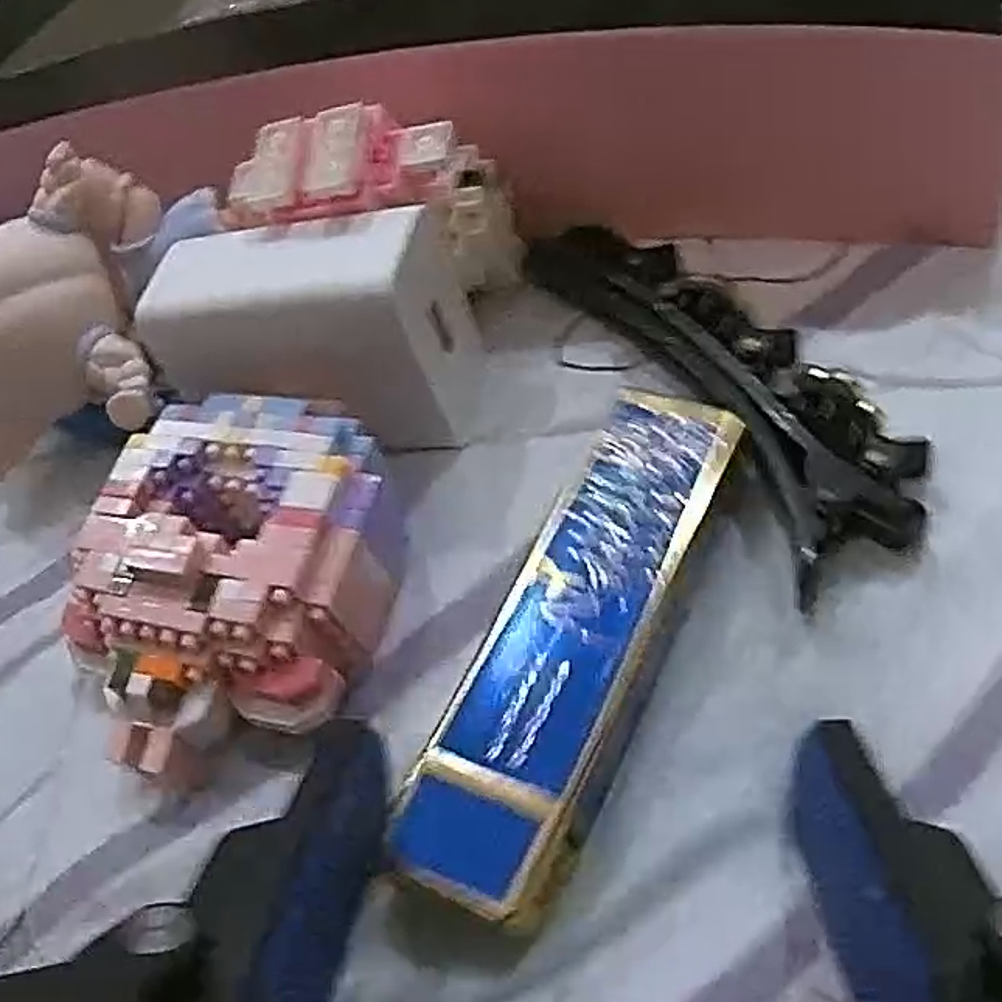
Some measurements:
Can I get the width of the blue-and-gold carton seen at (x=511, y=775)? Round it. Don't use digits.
two centimetres

